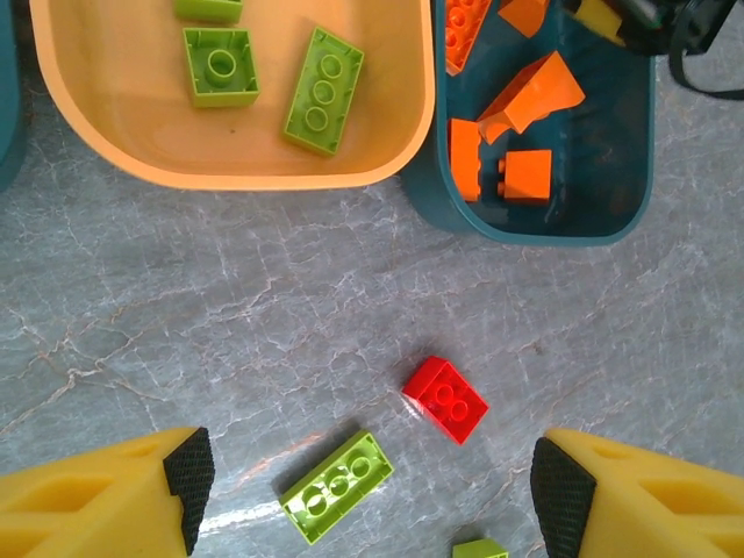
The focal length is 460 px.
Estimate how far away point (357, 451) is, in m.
0.273
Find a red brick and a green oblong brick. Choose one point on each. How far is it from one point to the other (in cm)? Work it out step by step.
Red brick: pixel (446, 399), depth ≈ 28.4 cm
Green oblong brick: pixel (336, 486), depth ≈ 27.0 cm
Difference in the image plane ≈ 8.3 cm
Depth difference = 28.4 - 27.0 = 1.4 cm
Distance = √(difference in the image plane² + depth difference²) = √(8.3² + 1.4²) = 8.4 cm
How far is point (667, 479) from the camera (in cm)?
6.9
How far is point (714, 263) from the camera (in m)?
0.432
